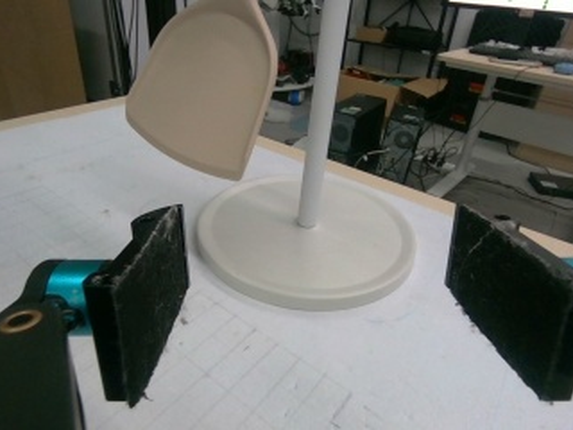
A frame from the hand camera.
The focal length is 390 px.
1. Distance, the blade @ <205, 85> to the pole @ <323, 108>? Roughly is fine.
around 5 inches
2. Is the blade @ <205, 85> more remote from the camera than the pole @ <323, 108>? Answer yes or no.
no
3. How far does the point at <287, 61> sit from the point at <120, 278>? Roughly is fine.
around 135 inches
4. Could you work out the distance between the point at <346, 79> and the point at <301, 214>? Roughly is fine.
around 97 inches
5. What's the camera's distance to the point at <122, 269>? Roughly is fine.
around 3 inches
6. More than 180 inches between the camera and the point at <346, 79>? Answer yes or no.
no
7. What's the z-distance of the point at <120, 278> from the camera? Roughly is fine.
around 3 inches
